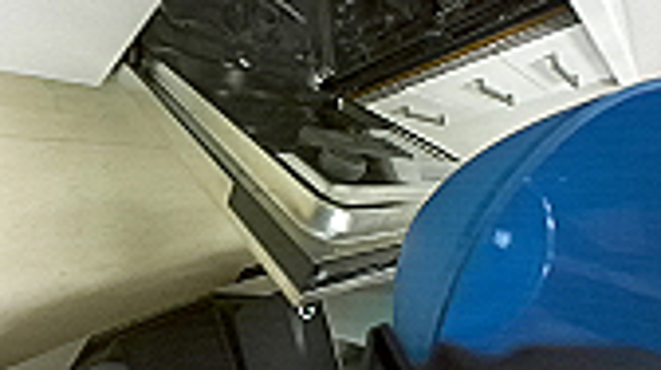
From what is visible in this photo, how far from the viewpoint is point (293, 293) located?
31.9cm

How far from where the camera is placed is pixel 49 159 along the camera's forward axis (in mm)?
734

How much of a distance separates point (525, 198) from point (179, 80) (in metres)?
0.511

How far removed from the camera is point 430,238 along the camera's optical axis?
124 millimetres

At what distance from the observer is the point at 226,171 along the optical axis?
39.0 cm

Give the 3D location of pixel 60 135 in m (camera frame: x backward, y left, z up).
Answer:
(-0.753, 0.569, 0.104)

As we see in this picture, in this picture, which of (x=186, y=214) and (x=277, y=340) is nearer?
(x=277, y=340)

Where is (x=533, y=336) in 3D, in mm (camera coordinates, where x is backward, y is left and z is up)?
(-195, -111, -83)

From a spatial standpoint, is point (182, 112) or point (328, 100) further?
point (328, 100)

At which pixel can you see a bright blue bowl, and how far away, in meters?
(556, 222), 0.201 meters

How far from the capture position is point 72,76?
0.704 meters

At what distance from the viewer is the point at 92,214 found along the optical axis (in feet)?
2.536

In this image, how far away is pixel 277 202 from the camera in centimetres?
35.3

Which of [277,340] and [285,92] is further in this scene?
[285,92]

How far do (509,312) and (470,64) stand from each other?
740 millimetres

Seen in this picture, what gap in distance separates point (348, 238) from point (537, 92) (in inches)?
37.98

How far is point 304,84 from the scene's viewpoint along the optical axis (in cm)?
103.6

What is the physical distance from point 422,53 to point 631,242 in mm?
764
